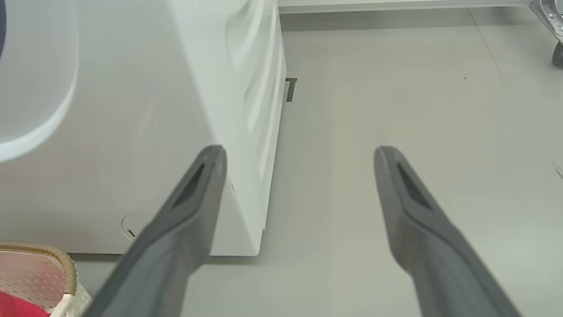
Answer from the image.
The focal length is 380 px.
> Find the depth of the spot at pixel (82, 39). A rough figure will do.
27 cm
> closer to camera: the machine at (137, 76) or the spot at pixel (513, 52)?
the machine at (137, 76)
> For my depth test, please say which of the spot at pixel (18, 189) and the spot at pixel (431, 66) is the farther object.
the spot at pixel (431, 66)
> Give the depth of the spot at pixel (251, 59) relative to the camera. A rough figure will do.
49 cm
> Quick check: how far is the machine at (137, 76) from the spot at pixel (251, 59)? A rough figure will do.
22 cm
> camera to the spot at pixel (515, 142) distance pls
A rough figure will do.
63 cm
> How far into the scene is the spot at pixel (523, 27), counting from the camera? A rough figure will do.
86 cm
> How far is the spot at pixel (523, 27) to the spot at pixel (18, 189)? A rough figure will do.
102 cm
